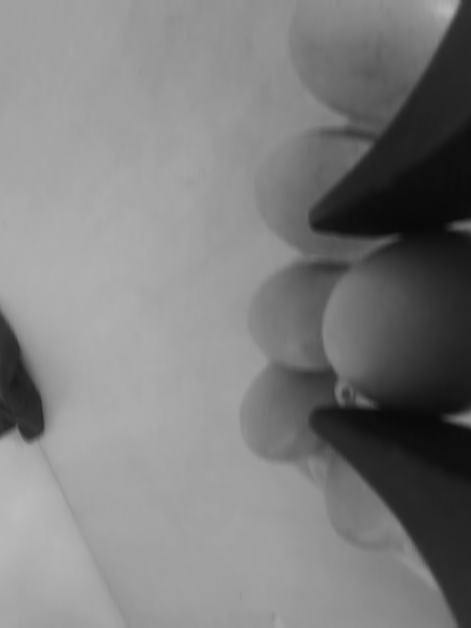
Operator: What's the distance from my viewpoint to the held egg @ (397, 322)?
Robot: 4 in
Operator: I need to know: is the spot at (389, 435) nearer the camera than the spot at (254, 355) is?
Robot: Yes
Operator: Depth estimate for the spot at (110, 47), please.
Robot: 12 in
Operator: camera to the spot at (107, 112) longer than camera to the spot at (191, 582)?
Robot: No
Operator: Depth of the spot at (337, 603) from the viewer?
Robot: 13 in
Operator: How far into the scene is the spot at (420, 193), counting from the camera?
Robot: 4 in
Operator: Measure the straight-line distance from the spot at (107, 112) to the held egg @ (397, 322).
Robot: 12 in
